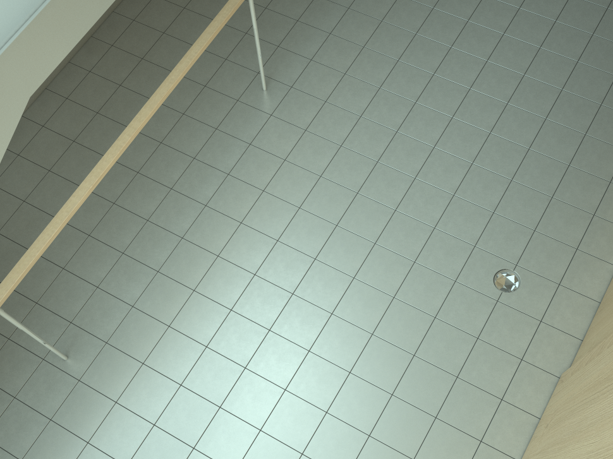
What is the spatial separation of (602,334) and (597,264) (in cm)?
86

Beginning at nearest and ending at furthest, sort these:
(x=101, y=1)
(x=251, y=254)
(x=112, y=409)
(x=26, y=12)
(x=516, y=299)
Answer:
(x=26, y=12)
(x=101, y=1)
(x=112, y=409)
(x=516, y=299)
(x=251, y=254)

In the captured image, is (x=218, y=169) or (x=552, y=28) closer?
(x=218, y=169)

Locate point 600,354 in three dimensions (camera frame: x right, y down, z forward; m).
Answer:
(1.61, 0.66, 2.86)

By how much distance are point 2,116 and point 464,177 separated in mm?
3052

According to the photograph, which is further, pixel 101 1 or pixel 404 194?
pixel 404 194

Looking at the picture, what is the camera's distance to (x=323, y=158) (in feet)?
14.9

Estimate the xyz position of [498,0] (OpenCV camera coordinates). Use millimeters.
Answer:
(1639, -1862, 5321)

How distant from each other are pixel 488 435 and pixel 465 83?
291 cm

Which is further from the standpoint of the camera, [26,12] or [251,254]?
[251,254]

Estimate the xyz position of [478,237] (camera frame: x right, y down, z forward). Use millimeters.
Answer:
(1253, 60, 4065)

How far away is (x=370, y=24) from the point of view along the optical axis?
17.3ft

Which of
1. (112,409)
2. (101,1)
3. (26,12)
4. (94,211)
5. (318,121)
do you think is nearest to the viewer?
(26,12)

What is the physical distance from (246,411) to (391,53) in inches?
128

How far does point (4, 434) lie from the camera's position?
342 cm

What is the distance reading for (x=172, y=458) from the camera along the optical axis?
3270 mm

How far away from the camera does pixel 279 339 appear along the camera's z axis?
12.1ft

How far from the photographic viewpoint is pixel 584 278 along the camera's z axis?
383 cm

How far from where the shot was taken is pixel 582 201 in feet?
13.7

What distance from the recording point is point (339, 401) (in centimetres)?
343

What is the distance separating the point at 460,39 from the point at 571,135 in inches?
50.0

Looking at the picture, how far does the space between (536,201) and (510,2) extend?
1.99 metres

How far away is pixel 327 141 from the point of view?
15.1ft
